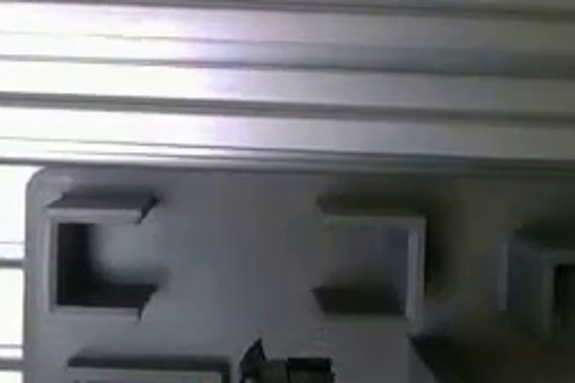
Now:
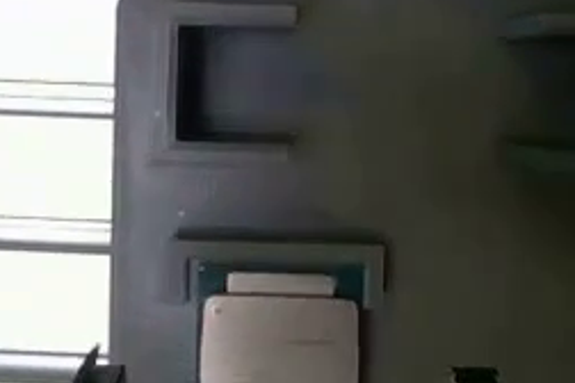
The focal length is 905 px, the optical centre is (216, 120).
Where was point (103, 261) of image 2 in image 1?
[18, 376]
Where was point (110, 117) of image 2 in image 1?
[22, 268]
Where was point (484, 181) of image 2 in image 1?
[305, 320]
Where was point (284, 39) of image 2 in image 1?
[153, 213]
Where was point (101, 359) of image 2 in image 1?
out of view
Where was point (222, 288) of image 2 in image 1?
out of view
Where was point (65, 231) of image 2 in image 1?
out of view
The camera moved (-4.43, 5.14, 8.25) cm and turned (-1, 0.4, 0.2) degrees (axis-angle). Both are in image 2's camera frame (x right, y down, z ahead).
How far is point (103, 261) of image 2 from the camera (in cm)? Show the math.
Match in image 1: (18, 376)
Lens distortion: small
Without the rotation = (18, 376) rotated by (1, -0.4, -0.2) degrees = (13, 360)
Disparity in y = 360 - 261 = 99 px
Pixels from centre = 360 - 120 = 240 px
Depth = (focal length * move down - pixels from centre * move ahead) / disparity = (905 * 5.14 - 240 * 8.25) / 99 = (4651.7 - 1980) / 99 = 2671.7 / 99 = 27.0 cm
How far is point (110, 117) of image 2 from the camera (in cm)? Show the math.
Match in image 1: (22, 268)
Lens distortion: small
Without the rotation = (22, 268) rotated by (1, -0.4, -0.2) degrees = (16, 253)
Disparity in y = 253 - 117 = 136 px
Pixels from centre = 253 - 120 = 133 px
Depth = (focal length * move down - pixels from centre * move ahead) / disparity = (905 * 5.14 - 133 * 8.25) / 136 = (4651.7 - 1097.25) / 136 = 3554.45 / 136 = 26.1 cm
